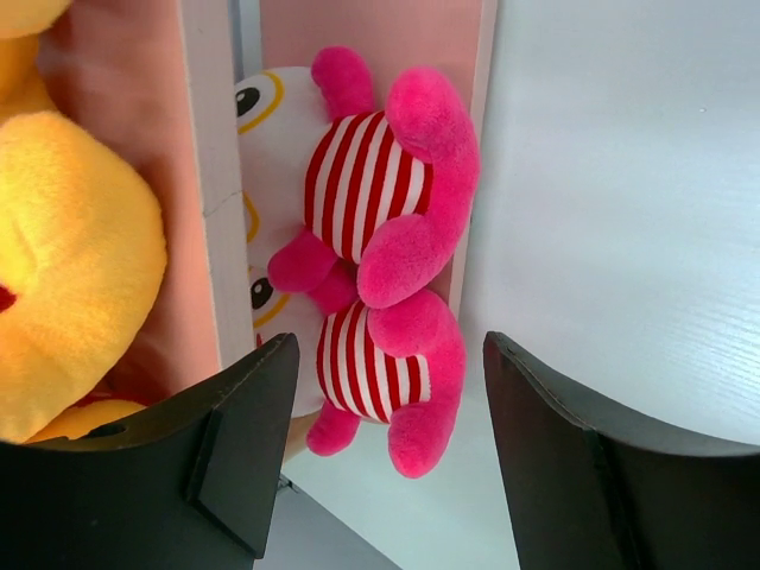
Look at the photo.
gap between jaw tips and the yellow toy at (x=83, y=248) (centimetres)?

9.0 centimetres

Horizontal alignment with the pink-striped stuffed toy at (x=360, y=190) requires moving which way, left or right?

left

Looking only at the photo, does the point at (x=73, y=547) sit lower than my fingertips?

yes

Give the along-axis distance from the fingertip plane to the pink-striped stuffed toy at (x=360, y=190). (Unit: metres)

0.108 metres

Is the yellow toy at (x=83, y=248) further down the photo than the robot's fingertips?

no

